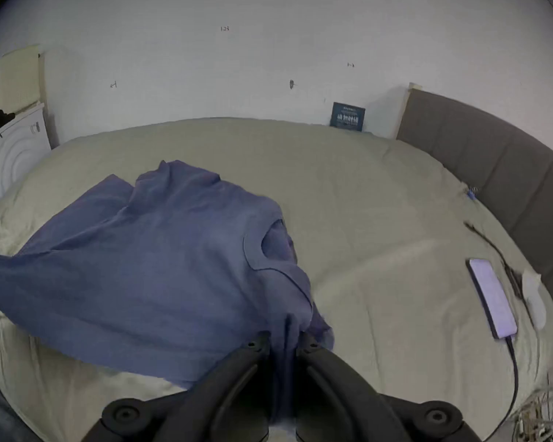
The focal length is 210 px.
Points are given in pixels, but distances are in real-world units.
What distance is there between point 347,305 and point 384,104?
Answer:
about 113.4 cm
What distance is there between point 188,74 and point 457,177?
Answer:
about 122.7 cm
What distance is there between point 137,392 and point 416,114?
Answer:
about 120.4 cm
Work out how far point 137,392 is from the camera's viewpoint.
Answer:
about 11.7 cm
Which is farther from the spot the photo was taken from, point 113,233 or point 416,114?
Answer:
point 416,114
